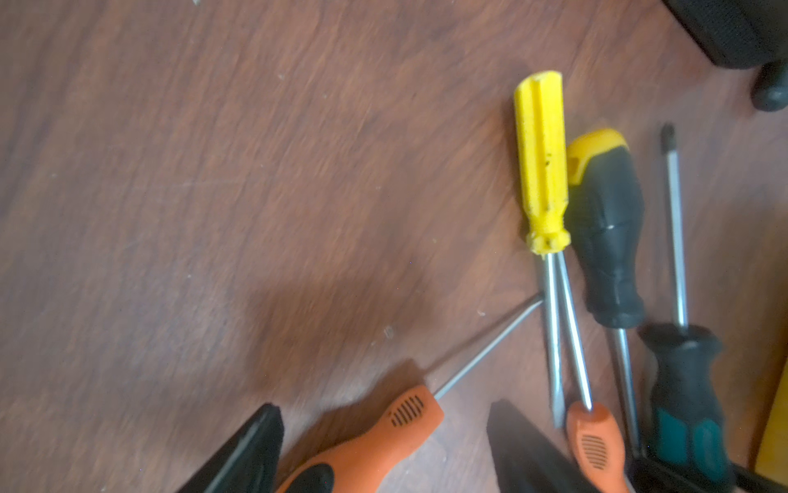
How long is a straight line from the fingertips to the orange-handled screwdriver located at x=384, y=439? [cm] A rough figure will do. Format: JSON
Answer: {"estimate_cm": 2}
